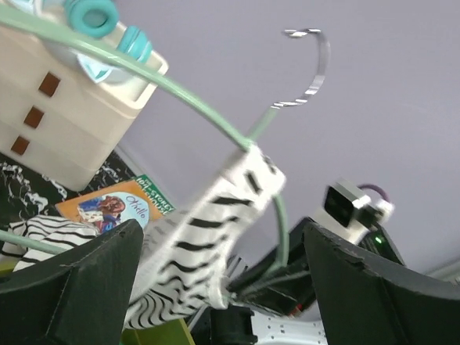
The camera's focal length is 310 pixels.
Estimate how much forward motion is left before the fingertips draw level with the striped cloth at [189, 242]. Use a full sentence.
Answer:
Measured along the approach axis, the fingertips are short of the striped cloth at [189, 242] by 1.0 in.
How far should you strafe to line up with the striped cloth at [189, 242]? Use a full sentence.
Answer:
The left/right displacement of the striped cloth at [189, 242] relative to the tool tip is 1.0 in left.
